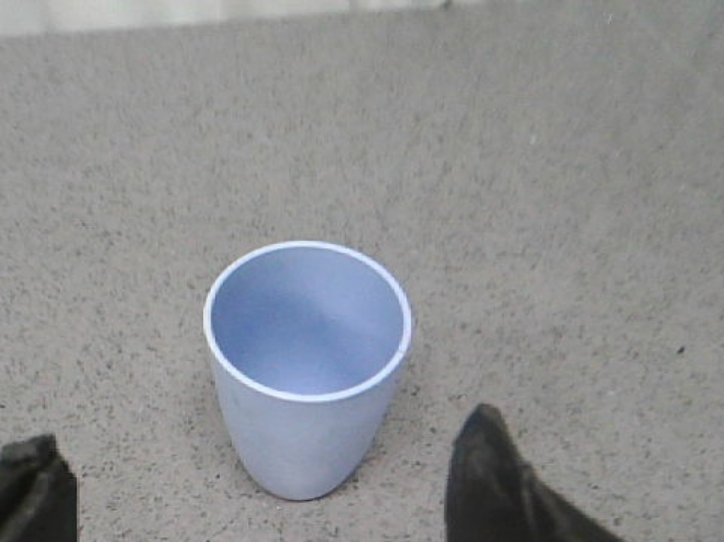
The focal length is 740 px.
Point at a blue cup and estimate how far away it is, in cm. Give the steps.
Pixel: (304, 316)
Edges: (291, 241), (340, 483)
Size in pixels = sqrt((340 - 291)**2 + (483 - 241)**2) = 247 px
Actual size ~ 11.0 cm
Depth = focal length * actual size / size in pixels = 740 * 11.0 / 247 = 33.0 cm
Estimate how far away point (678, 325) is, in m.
0.413
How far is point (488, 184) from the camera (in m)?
0.491
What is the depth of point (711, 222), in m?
0.468
